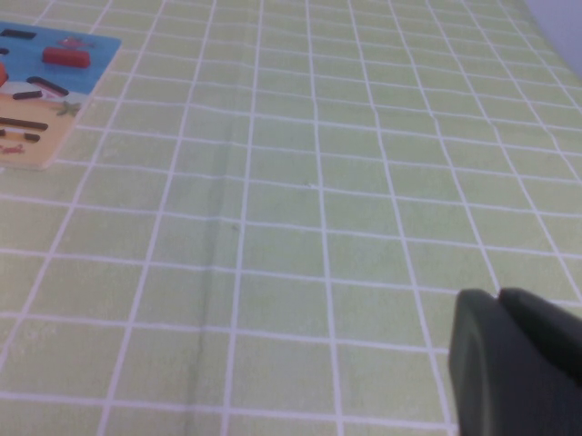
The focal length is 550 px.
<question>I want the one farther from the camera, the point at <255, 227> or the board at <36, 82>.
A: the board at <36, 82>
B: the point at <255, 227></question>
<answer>A</answer>
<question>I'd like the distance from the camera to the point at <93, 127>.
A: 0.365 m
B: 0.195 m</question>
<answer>A</answer>
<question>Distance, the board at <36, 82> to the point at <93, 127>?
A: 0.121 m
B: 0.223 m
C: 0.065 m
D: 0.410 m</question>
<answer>C</answer>
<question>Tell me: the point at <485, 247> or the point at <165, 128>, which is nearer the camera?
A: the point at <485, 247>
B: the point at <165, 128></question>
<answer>A</answer>
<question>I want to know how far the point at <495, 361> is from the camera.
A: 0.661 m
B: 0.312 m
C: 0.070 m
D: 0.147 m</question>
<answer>C</answer>
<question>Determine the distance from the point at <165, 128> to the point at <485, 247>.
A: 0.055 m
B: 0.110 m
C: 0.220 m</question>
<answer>C</answer>
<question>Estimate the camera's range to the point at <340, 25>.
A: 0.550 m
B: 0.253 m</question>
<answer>A</answer>
